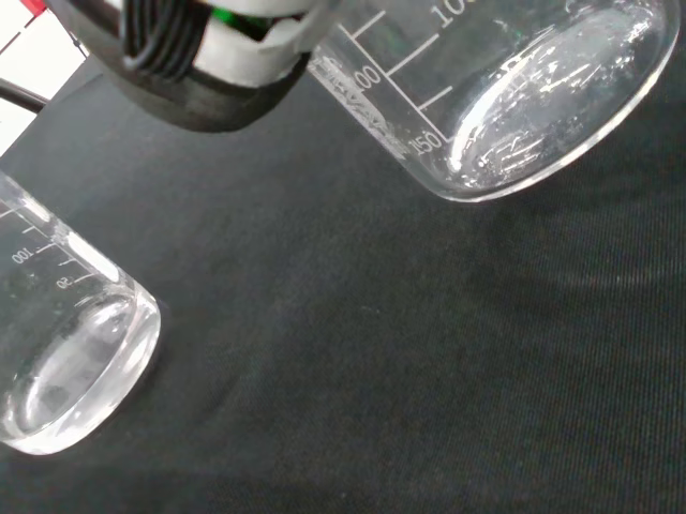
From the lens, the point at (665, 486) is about 4.0 in away.
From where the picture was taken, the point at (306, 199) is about 8.8 in away.
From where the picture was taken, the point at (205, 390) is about 7.2 in away.
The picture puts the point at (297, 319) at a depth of 7.1 in.
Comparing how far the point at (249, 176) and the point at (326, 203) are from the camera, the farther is the point at (249, 176).
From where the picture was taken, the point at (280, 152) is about 10.2 in away.
